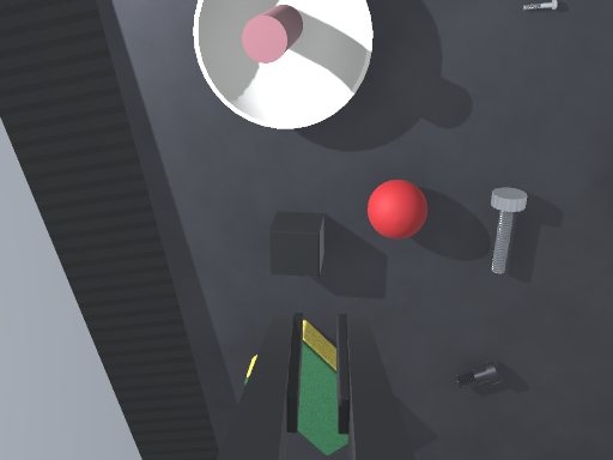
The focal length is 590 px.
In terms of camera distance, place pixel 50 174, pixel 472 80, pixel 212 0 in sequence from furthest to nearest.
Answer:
pixel 50 174 → pixel 472 80 → pixel 212 0

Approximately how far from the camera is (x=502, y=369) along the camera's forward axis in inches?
19.73

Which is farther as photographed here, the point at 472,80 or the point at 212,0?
the point at 472,80

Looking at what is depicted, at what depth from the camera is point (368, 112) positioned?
421mm

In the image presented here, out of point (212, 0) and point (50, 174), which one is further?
point (50, 174)

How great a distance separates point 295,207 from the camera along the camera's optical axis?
0.460 metres

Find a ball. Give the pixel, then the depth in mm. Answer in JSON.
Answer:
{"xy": [398, 209], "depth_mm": 406}

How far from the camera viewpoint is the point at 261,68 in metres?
0.413

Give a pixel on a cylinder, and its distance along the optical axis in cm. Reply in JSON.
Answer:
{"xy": [272, 34], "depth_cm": 33.1}

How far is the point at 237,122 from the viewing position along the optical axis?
0.436m

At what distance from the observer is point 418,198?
0.411m

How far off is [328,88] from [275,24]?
84 mm

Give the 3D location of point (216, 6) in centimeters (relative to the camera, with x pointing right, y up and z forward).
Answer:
(-5.9, 14.5, 38.4)

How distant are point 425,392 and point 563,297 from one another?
143mm

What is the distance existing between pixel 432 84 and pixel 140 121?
0.216 metres

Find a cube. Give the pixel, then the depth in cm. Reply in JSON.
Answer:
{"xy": [296, 243], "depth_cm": 43.1}

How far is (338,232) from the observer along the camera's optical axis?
0.464 meters

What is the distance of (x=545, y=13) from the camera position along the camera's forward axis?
381mm

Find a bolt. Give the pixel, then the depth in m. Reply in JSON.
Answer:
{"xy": [541, 5], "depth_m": 0.375}

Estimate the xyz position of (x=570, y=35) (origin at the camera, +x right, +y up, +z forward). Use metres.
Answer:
(0.172, 0.127, 0.385)

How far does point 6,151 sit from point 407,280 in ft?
1.605

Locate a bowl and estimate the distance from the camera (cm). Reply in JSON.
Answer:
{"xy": [302, 70], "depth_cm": 41.0}
